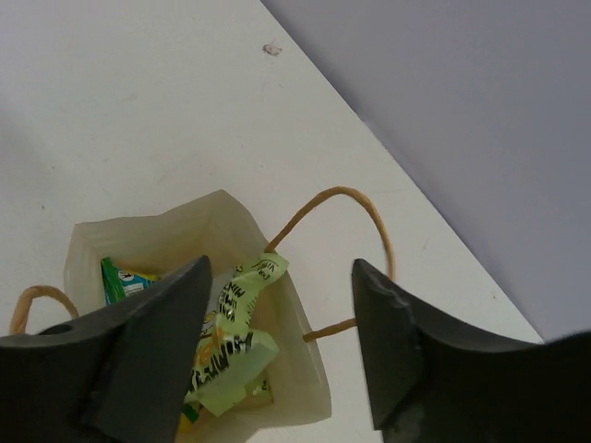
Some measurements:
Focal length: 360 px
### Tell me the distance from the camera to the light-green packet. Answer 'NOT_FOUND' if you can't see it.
about 8.1 inches

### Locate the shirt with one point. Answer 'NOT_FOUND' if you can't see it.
NOT_FOUND

